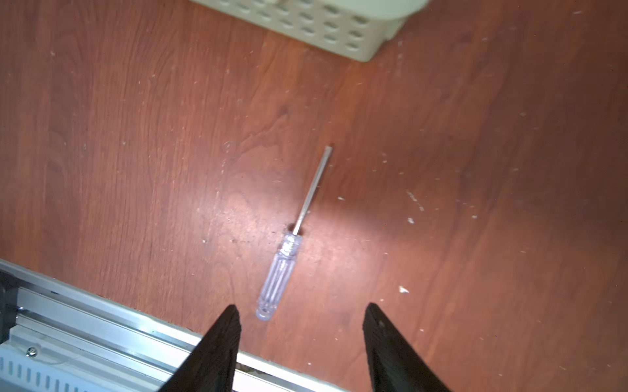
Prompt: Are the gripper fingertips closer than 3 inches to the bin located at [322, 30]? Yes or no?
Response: No

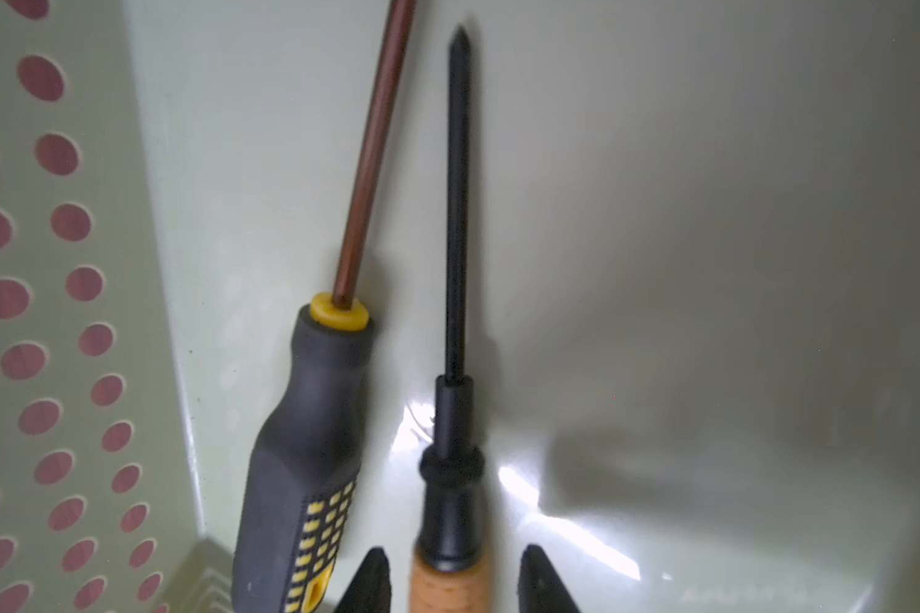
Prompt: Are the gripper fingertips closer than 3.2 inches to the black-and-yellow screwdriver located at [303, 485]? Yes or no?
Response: Yes

